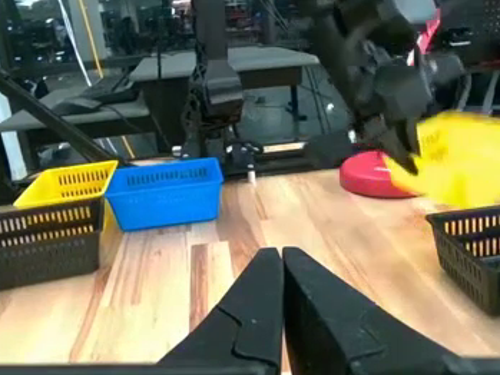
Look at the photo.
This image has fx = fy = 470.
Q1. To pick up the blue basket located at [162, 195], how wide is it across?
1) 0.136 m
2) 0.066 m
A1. 1

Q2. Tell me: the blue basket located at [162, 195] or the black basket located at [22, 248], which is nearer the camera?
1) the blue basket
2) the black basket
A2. 2

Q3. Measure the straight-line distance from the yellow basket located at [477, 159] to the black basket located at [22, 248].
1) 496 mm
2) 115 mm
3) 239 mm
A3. 1

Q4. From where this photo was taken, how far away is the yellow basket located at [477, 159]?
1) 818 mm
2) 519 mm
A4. 2

